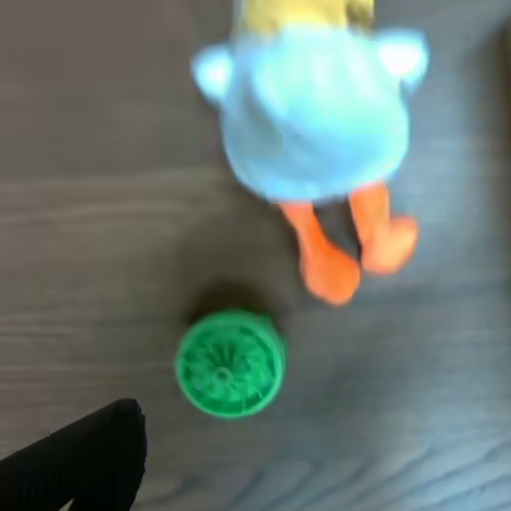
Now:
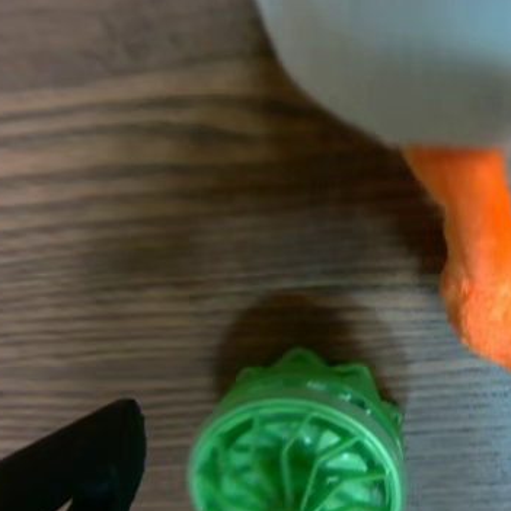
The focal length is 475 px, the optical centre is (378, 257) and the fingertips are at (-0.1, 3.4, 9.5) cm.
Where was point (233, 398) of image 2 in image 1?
[200, 321]
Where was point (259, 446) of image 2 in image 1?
[213, 343]
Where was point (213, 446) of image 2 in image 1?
[190, 342]
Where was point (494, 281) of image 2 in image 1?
[316, 258]
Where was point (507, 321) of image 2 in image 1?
[323, 275]
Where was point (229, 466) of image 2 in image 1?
[197, 352]
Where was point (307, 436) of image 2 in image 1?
[235, 336]
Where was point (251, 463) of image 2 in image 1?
[208, 350]
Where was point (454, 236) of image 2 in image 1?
[299, 240]
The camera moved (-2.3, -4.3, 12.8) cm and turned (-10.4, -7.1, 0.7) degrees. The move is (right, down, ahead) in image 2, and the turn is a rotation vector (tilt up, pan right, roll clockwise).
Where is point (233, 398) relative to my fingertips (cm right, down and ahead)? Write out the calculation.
Same point in image 1: (200, 321)
Lens distortion: small
Without the rotation = (200, 321) rotated by (10.4, 7.1, -0.7) degrees = (266, 235)
Parallax in y = 235 - 398 = -163 px
Pixels from centre = 235 - 257 = -22 px
Depth = (focal length · move down - pixels from centre · move ahead) / parallax = (475 · (-4.3) - (-22) · 12.8) / (-163) = (-2042.5 - (-281.6)) / (-163) = -1760.9 / (-163) = 10.8 cm
Right of the camera = (x - centre x) · depth / focal length = (233 - 378) · 10.8 / 475 = -3.3 cm
Down from the camera = (y - centre y) · depth / focal length = (398 - 257) · 10.8 / 475 = 3.2 cm
From the fingertips = (right, down, depth) - fingertips = (-3.3, 3.2, 10.8) - (-0.1, 3.4, 9.5) = (-3.2, -0.2, 1.3) cm
Between the fingers? maybe
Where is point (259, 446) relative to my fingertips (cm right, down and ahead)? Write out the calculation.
Same point in image 1: (213, 343)
Lens distortion: small
Without the rotation = (213, 343) rotated by (10.4, 7.1, -0.7) degrees = (279, 256)
Parallax in y = 256 - 446 = -190 px
Pixels from centre = 256 - 257 = -1 px
Depth = (focal length · move down - pixels from centre · move ahead) / parallax = (475 · (-4.3) - (-1) · 12.8) / (-190) = (-2042.5 - (-12.8)) / (-190) = -2029.7 / (-190) = 10.7 cm
Right of the camera = (x - centre x) · depth / focal length = (259 - 378) · 10.7 / 475 = -2.7 cm
Down from the camera = (y - centre y) · depth / focal length = (446 - 257) · 10.7 / 475 = 4.3 cm
From the fingertips = (right, down, depth) - fingertips = (-2.7, 4.3, 10.7) - (-0.1, 3.4, 9.5) = (-2.6, 0.9, 1.2) cm
Between the fingers? maybe
